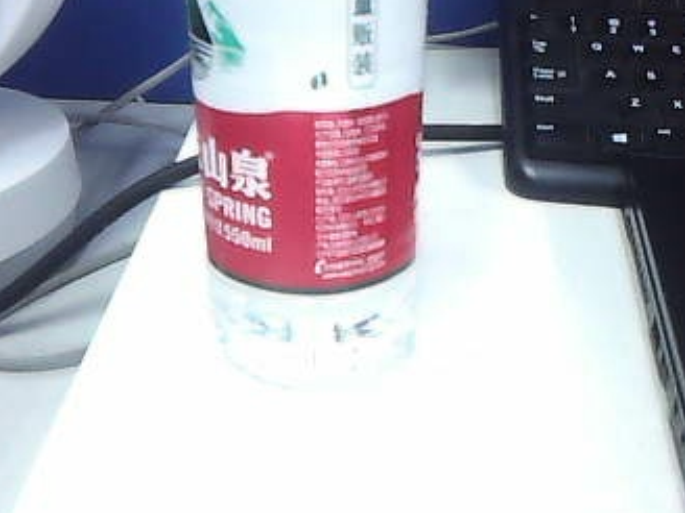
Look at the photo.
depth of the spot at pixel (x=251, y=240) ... 0.257m
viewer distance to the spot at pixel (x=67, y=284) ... 0.421m
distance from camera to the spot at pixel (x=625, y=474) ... 0.242m
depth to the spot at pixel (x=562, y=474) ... 0.243m
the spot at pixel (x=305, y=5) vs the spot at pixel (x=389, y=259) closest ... the spot at pixel (x=305, y=5)
